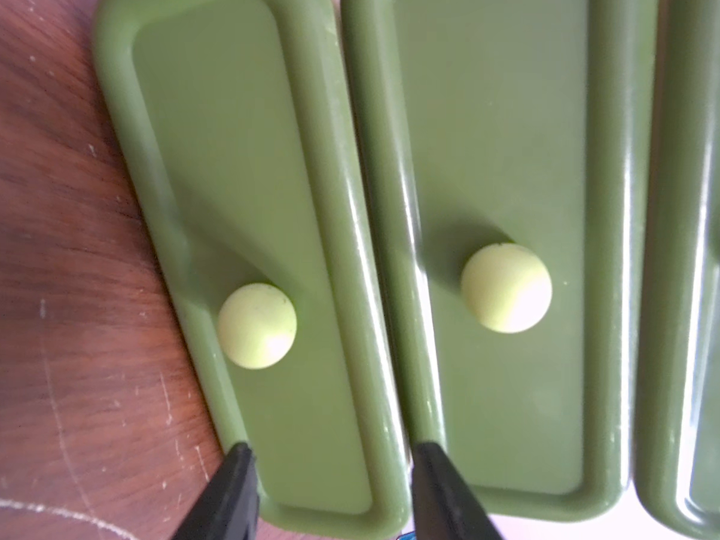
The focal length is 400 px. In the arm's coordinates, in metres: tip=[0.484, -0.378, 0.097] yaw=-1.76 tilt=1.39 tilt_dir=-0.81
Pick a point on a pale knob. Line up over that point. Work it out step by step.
Pale knob: pixel (505, 283)
Going straight down, the gripper lands at: (98, 445)
Offset right in the picture ~ 0.013 m
Offset up in the picture ~ 0.037 m
Picture right, in the arm's axes = (cos(yaw), sin(yaw)) = (cos(-1.76), sin(-1.76)) = (-0.188, -0.982)
Picture up, in the arm's axes = (-sin(yaw), cos(yaw)) = (0.982, -0.188)
Move = offset right * picture right + offset up * picture up = 0.013 * (-0.188, -0.982) + 0.037 * (0.982, -0.188) = (0.034, -0.020) m
Goal = tip + move = (0.484, -0.378) + (0.034, -0.020) = (0.518, -0.398) m
Distance to move = sqrt(0.034**2 + (-0.020)**2) = 0.039 m
Lined up before the move (within 0.02 m)? 0.039 >= 0.02, so no
